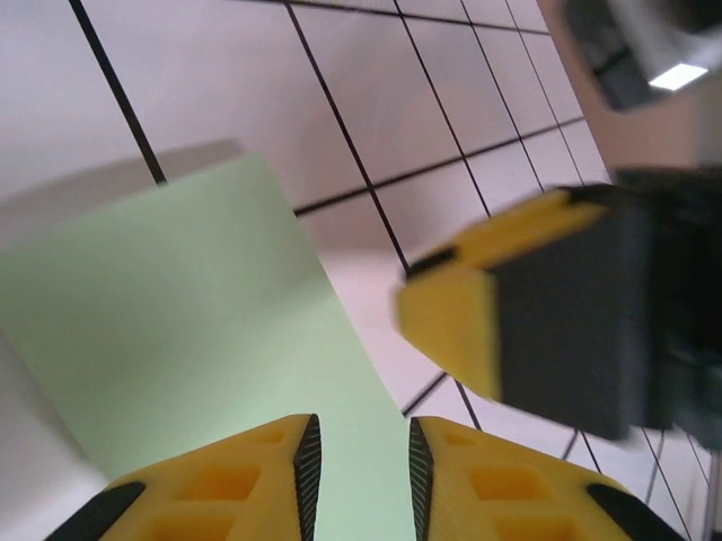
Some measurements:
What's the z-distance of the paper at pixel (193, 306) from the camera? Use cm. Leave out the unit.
14.8

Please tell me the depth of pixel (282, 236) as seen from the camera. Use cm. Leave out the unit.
17.9

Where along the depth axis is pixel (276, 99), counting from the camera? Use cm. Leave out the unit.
19.6

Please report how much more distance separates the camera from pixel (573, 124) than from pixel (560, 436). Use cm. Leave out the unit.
18.2

